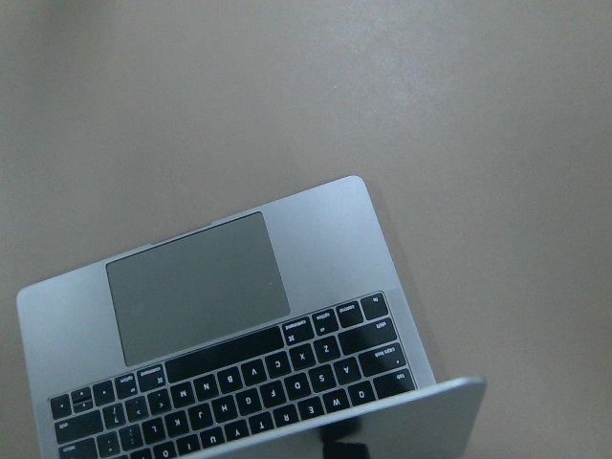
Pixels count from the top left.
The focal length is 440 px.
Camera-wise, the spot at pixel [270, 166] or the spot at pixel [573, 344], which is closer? the spot at pixel [573, 344]
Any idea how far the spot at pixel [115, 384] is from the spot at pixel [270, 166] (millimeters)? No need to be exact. approximately 210 millimetres
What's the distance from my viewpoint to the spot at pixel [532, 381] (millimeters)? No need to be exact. approximately 309 millimetres
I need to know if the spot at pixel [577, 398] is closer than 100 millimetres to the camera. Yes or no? no
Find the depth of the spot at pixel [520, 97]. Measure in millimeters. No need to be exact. approximately 349 millimetres
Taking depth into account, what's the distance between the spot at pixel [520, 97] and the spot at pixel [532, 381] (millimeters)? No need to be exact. approximately 215 millimetres
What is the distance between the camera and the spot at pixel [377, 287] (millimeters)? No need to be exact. approximately 327 millimetres
